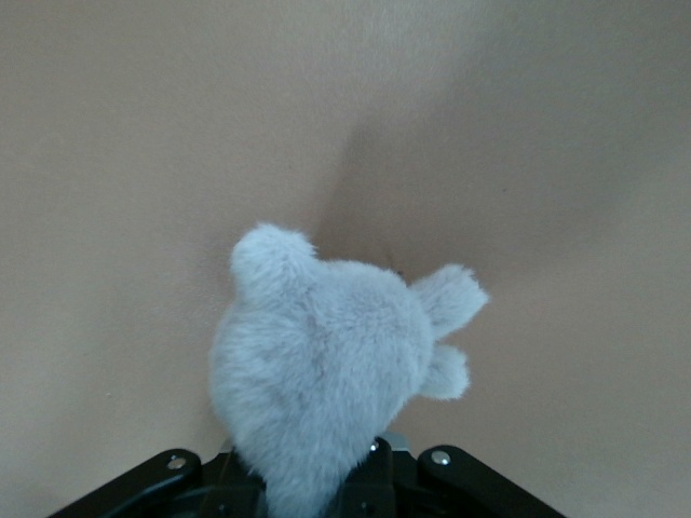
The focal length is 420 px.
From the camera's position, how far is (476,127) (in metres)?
0.178

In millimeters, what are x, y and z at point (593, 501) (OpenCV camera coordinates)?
(137, 134, 231)

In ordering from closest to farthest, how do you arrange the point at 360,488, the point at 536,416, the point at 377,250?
1. the point at 360,488
2. the point at 377,250
3. the point at 536,416

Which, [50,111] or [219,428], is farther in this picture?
[219,428]

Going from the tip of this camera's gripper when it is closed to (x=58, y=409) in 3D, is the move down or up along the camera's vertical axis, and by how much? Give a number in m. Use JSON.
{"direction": "down", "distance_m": 0.022}

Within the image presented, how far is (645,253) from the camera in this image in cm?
19.0

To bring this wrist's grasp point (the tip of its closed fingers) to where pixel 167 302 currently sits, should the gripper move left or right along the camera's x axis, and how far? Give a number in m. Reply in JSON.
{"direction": "left", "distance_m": 0.079}

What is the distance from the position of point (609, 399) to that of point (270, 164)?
206 millimetres

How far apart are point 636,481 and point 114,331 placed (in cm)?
28.9

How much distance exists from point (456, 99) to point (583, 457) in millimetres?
198

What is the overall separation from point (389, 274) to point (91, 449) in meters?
0.205

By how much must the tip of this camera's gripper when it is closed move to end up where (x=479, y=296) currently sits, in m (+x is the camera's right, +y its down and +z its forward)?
(0.065, -0.045, 0.007)

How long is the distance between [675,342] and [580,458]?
7.8 cm

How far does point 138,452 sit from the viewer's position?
232 mm

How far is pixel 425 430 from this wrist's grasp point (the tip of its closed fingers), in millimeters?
82

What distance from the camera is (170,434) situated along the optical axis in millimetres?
228

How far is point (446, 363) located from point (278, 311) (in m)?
0.079

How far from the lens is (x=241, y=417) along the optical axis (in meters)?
0.112

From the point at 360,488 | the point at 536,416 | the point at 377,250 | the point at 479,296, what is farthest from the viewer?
the point at 536,416

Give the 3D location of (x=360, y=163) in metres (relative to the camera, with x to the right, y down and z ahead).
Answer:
(0.005, -0.043, 0.185)

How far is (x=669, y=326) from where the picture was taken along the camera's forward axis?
200mm

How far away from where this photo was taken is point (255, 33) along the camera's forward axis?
0.172 metres

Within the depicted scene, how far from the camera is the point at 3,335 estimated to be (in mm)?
215

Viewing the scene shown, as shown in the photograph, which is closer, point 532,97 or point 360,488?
point 360,488

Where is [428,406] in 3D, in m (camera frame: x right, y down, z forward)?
(0.041, 0.075, 0.216)

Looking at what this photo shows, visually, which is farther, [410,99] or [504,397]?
[504,397]

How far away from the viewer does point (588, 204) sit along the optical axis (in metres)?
0.185
